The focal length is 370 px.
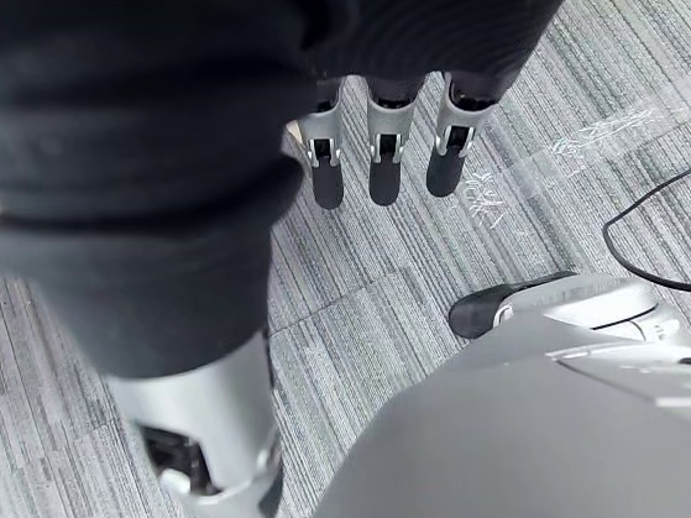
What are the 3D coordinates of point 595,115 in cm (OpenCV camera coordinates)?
(35.9, -20.6, 54.7)

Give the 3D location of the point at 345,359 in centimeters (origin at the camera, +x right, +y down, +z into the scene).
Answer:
(-0.1, 16.8, 62.1)

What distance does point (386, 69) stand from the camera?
0.077 m

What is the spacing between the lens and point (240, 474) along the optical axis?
0.242 ft

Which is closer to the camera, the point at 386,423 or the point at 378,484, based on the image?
the point at 378,484

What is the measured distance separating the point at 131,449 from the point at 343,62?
2.905 feet

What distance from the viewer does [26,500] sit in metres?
0.803

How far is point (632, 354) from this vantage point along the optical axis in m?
0.147

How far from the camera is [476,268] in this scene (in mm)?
575

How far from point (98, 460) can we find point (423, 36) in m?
0.970

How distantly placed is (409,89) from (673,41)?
62.4 centimetres

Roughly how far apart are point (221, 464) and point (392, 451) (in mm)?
43

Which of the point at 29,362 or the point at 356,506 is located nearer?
the point at 356,506

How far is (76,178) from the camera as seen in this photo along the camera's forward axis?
4.2cm

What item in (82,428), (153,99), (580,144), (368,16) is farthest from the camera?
(82,428)

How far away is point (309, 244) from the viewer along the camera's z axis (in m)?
0.654

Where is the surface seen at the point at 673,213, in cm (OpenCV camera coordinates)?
(44.5, -6.2, 51.0)

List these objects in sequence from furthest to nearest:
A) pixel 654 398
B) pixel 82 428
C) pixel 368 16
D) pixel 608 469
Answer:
pixel 82 428, pixel 654 398, pixel 608 469, pixel 368 16

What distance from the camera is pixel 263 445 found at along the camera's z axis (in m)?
0.075

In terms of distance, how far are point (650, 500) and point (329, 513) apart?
0.069 metres

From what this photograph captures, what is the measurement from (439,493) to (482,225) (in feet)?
1.761

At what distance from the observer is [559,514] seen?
76 millimetres

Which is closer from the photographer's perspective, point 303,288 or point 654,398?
point 654,398
